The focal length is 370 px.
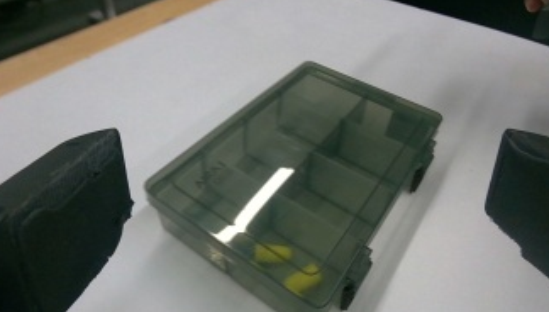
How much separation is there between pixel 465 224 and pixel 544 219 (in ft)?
0.753

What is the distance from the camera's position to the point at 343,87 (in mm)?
329

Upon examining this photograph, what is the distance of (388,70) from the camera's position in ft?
1.413

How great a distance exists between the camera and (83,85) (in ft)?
1.256

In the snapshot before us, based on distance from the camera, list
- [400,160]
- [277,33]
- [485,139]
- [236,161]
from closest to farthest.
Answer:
1. [400,160]
2. [236,161]
3. [485,139]
4. [277,33]

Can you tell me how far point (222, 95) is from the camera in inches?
14.99

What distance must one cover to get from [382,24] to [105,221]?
0.518 m

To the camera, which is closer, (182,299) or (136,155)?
(182,299)

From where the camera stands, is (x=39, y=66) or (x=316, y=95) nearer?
(x=316, y=95)

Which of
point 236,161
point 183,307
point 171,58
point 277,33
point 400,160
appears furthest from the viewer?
point 277,33

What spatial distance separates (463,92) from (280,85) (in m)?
0.223

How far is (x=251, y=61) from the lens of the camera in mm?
432

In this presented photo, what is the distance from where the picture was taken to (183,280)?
23.8 centimetres

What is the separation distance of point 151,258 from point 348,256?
0.132 meters

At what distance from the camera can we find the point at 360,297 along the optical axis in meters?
0.235

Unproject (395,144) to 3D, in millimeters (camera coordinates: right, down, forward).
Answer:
(92, -8, 277)

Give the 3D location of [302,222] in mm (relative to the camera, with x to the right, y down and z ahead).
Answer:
(18, 43, 236)

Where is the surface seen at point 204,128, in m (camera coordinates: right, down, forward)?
(-0.065, -0.026, 0.343)

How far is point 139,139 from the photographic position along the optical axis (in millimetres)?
328

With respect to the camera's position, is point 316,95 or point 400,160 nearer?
point 400,160

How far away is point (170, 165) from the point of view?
0.247 metres

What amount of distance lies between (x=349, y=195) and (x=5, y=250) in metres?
0.231

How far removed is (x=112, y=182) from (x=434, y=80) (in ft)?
1.356
